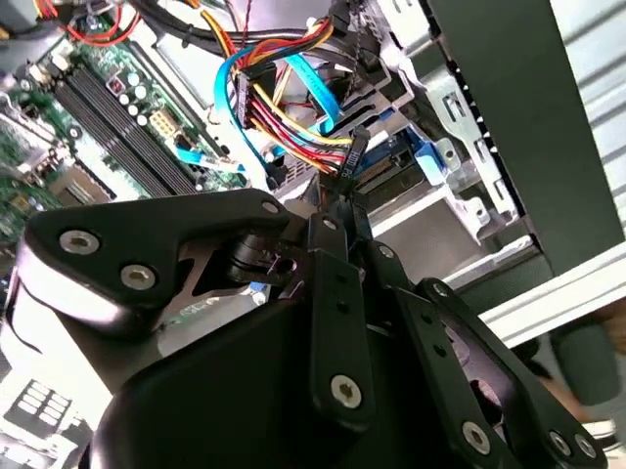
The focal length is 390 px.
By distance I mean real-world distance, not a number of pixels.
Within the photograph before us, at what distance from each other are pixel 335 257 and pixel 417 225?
20.9 cm

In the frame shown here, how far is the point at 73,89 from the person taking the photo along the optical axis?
293mm

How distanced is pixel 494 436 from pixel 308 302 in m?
0.043

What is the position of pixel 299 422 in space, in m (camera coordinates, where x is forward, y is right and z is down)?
(0.062, -0.002, 0.031)

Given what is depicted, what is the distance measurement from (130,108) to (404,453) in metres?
0.308

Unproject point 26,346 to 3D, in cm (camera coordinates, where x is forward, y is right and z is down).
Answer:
(7.2, -5.3, 2.1)

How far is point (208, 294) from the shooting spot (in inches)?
4.23

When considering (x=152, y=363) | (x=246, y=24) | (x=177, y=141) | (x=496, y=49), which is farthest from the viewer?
(x=177, y=141)

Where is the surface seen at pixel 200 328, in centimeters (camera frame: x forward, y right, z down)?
(39.4, -11.4, 9.9)

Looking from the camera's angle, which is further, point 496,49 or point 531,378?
point 496,49

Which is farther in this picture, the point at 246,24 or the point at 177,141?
the point at 177,141

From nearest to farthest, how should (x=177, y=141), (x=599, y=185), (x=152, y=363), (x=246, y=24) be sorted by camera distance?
(x=152, y=363) < (x=599, y=185) < (x=246, y=24) < (x=177, y=141)

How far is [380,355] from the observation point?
3.40 inches

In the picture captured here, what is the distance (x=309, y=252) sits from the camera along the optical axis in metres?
0.103

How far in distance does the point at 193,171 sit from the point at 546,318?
0.424m

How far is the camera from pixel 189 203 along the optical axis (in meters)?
0.096

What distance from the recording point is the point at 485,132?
6.51 inches

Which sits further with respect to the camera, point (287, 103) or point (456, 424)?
point (287, 103)

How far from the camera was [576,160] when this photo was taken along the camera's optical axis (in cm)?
16.6

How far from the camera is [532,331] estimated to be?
46.1 centimetres

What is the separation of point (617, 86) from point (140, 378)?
1.354 ft

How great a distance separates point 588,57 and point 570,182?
0.213m

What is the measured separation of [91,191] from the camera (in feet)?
1.115
